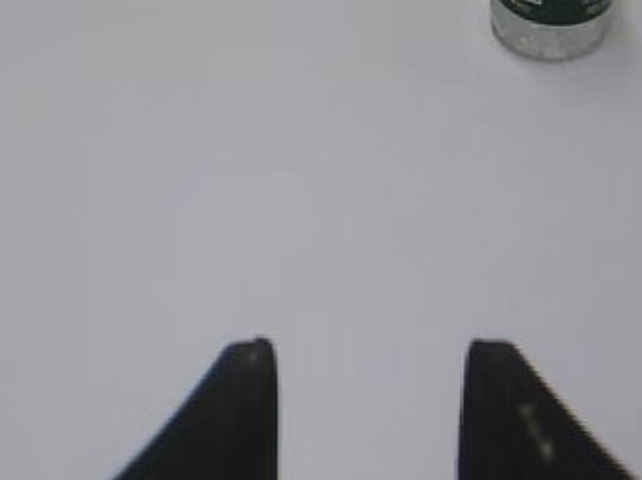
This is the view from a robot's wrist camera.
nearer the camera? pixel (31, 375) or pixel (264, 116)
pixel (31, 375)
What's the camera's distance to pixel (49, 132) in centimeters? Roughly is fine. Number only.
47
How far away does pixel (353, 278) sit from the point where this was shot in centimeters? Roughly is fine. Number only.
41
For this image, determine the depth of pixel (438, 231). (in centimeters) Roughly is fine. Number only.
43
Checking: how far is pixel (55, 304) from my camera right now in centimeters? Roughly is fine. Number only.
42
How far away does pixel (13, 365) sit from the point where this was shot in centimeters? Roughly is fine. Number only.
40
